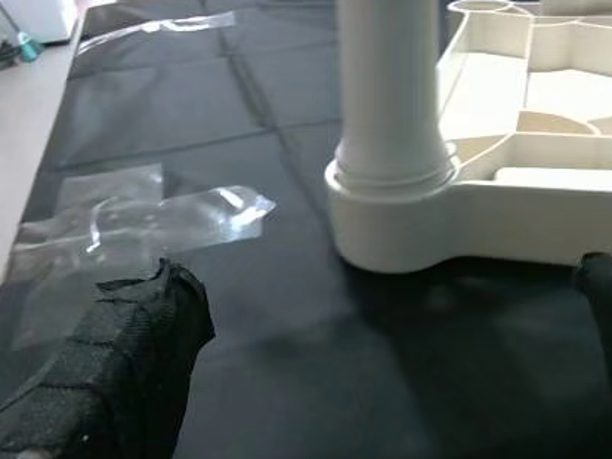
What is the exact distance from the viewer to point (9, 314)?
0.25m

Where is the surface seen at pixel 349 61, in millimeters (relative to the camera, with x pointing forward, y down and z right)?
(222, -62, 16)

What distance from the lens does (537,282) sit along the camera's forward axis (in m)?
0.23

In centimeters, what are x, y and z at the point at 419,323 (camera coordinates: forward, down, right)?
(21.9, 3.5, 4.2)

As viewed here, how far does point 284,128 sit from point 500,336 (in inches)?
9.00

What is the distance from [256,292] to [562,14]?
36.4 cm

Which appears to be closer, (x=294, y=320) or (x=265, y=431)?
(x=265, y=431)

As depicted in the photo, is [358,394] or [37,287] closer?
[358,394]

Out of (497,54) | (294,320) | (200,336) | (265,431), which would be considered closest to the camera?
(200,336)

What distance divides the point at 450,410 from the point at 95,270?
0.540 feet

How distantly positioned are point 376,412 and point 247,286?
0.279ft

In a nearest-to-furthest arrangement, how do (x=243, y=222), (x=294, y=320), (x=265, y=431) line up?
(x=265, y=431) < (x=294, y=320) < (x=243, y=222)

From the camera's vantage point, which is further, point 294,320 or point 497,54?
point 497,54

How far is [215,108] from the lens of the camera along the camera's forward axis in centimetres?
43.7

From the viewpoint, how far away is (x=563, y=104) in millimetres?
369

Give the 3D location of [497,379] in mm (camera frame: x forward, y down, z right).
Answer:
(192, 50, 63)

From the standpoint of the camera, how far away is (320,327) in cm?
22.2

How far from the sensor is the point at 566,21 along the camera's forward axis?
17.10 inches

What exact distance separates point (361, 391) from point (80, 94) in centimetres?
39.7

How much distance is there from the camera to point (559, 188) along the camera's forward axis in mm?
212

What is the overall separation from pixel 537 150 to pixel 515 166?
0.038ft

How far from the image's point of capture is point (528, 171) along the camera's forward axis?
0.24 metres

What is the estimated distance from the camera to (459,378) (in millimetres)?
194
